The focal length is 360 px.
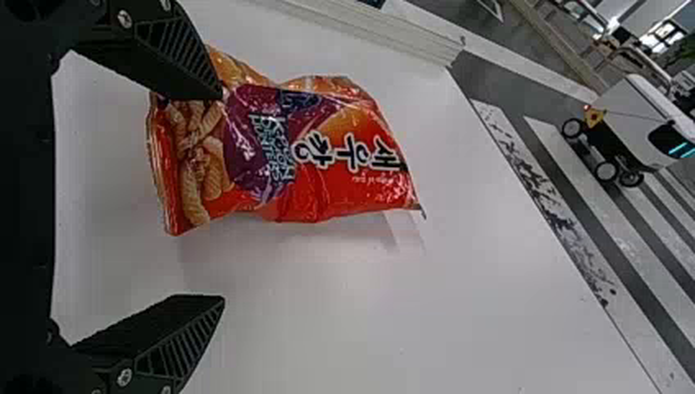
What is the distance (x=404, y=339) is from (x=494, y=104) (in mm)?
3032

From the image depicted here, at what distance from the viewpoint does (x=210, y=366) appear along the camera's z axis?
0.631ft

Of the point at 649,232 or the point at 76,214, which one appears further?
the point at 649,232

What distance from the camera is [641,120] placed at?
288.4cm

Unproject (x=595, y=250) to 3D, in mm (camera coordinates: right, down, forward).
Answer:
(1568, 355, 2281)

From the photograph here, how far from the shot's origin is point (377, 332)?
25.7 cm

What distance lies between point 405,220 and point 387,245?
0.043 m

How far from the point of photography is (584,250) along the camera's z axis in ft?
7.227

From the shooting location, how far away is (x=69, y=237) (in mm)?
194

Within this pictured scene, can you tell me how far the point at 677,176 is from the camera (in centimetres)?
491.0

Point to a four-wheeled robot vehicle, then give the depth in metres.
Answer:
(643, 123), 2.875 metres

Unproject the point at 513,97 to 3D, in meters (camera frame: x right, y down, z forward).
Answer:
(1.504, -0.915, 3.317)

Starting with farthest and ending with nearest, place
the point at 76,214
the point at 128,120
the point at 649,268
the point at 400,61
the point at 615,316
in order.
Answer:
the point at 649,268
the point at 615,316
the point at 400,61
the point at 128,120
the point at 76,214

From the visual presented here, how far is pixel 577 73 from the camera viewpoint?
19.185ft

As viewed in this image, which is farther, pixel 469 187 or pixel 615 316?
pixel 615 316

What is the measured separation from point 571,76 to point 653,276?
156.94 inches

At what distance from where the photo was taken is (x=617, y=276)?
2210mm

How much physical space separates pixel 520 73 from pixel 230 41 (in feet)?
14.111
